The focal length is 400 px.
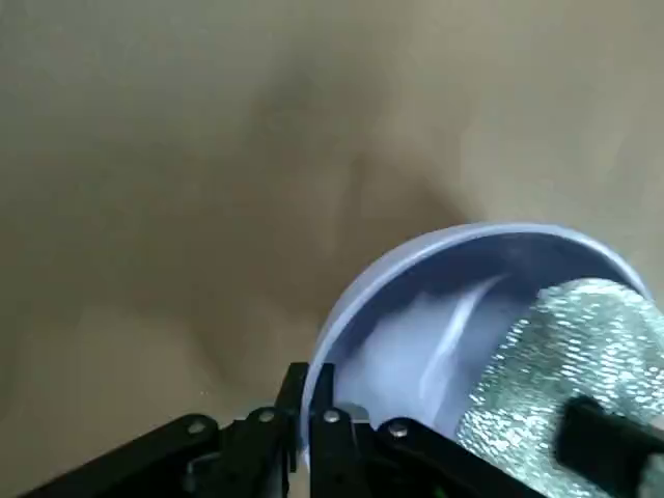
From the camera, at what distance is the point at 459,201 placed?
0.188 metres

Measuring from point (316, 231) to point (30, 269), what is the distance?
113 mm

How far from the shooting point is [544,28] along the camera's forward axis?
17.5 cm

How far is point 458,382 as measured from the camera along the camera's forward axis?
168 mm

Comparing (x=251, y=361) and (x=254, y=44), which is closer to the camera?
(x=254, y=44)

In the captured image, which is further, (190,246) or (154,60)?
(190,246)

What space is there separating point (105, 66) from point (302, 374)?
0.129m

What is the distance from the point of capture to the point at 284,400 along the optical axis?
12.0cm

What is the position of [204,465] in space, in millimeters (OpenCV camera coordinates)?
(-28, 47, 88)

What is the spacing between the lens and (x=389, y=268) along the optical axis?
116 millimetres

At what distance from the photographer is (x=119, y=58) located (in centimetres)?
14.2

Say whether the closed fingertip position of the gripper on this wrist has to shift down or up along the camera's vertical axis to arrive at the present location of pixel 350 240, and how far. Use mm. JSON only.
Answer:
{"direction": "up", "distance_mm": 57}

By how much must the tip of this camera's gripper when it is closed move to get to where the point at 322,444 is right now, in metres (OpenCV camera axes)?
(0.006, -0.007, -0.063)

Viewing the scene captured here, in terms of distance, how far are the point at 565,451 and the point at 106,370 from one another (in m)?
0.173

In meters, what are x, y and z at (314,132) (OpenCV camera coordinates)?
(-0.008, -0.050, 0.164)

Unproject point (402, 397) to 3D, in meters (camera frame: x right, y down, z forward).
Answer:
(0.028, 0.060, 0.167)

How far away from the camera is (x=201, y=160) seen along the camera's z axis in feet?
0.516

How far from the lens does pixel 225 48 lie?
0.148 m

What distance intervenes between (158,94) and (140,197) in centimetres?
3.9

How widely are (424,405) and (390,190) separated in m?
0.094

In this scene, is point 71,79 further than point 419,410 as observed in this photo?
No

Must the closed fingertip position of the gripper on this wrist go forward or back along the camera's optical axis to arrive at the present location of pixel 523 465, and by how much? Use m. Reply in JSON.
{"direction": "back", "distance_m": 0.037}

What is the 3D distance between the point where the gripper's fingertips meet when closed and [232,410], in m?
0.055

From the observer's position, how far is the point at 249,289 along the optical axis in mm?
176

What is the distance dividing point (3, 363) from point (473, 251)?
7.46 inches
